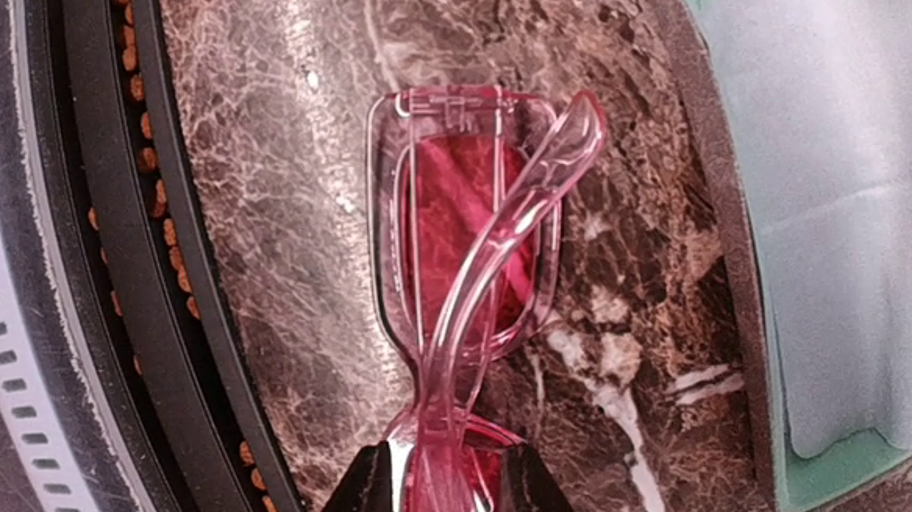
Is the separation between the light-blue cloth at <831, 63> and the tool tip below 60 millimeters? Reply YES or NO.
NO

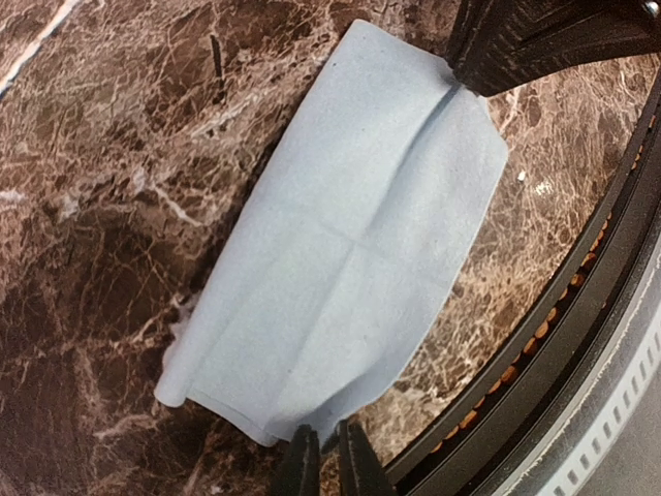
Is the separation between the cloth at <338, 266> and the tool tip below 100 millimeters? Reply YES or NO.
YES

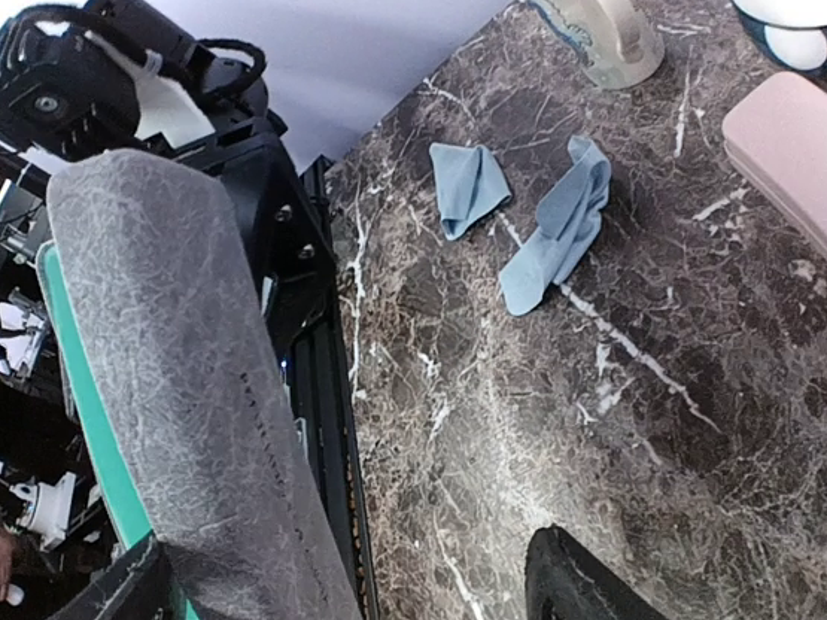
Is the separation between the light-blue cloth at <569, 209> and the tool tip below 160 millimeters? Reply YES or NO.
NO

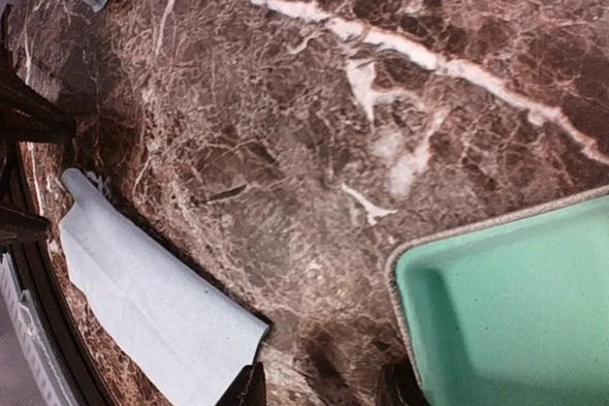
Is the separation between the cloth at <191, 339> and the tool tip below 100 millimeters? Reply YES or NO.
YES

